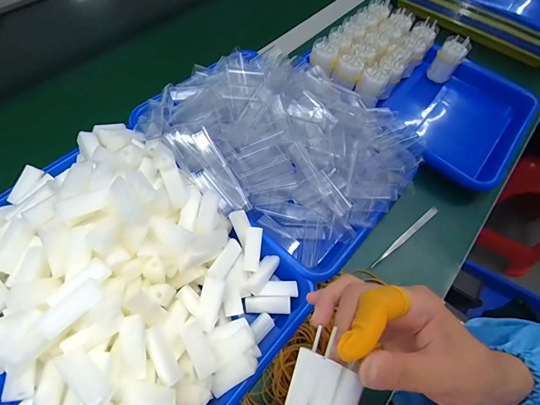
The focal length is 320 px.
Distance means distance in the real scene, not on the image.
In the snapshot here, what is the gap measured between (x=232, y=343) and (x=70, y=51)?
7.034 ft

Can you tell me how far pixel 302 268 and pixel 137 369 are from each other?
0.182 metres

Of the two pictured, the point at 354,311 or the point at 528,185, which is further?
the point at 528,185

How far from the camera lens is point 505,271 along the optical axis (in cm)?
127.3

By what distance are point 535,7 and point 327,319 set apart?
103.1cm

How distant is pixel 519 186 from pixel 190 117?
3.659 feet

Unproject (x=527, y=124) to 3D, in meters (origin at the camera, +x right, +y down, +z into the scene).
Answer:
(0.456, -0.139, 0.610)

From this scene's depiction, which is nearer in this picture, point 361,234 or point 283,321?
point 283,321

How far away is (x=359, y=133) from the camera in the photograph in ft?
1.325

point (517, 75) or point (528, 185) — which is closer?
point (517, 75)

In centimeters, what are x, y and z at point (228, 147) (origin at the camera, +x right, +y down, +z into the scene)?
(-5.1, -6.6, 38.2)

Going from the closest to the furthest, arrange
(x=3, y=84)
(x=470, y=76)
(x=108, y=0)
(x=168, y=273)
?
(x=168, y=273) < (x=470, y=76) < (x=3, y=84) < (x=108, y=0)

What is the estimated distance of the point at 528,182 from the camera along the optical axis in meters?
1.062

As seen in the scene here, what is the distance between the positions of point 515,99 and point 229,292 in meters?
0.586

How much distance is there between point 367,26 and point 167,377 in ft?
1.880

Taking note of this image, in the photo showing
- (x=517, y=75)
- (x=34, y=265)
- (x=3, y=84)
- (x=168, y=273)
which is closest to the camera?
(x=34, y=265)

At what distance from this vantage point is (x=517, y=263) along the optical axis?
3.976 ft

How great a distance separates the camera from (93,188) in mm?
279

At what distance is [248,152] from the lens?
383 millimetres

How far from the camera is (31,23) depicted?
1.613 metres

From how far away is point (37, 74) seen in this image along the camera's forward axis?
1.583m

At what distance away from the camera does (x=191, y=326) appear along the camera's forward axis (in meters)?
0.270

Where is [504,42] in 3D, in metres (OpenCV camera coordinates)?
(0.458, -0.314, 0.669)
